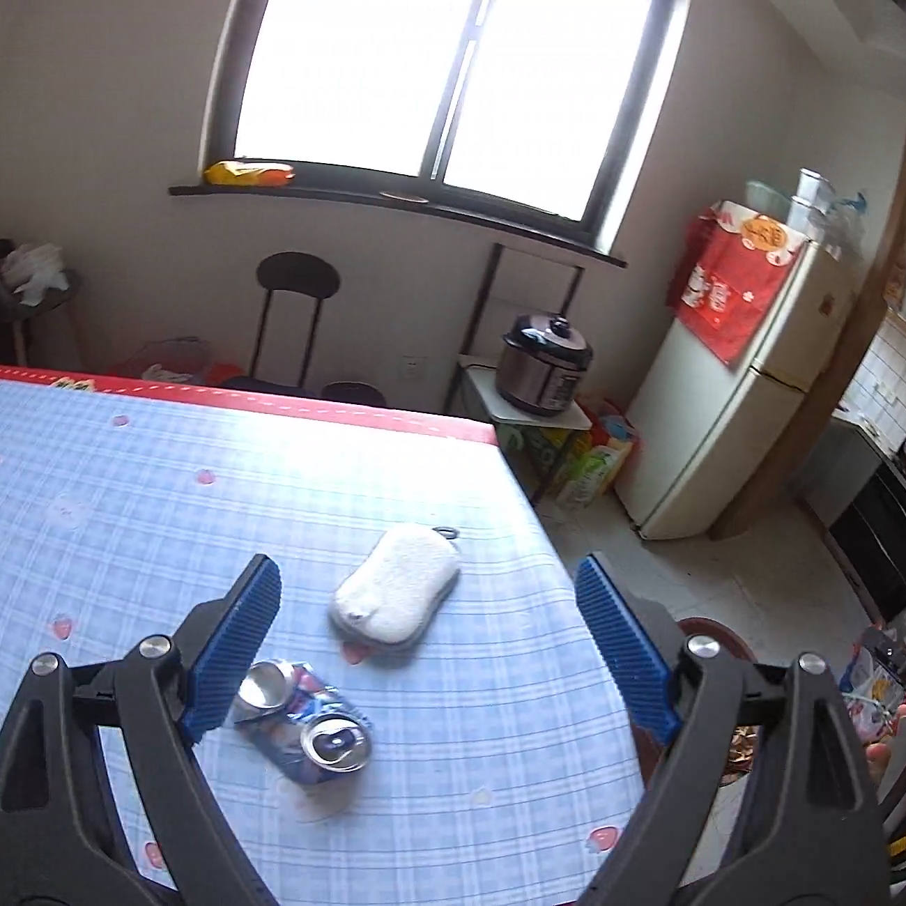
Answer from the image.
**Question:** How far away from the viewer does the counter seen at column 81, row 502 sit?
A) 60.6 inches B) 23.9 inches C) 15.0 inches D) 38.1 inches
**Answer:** C

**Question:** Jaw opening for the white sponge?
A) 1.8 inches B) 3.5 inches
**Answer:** B

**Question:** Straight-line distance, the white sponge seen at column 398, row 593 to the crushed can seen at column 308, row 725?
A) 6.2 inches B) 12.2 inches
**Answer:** A

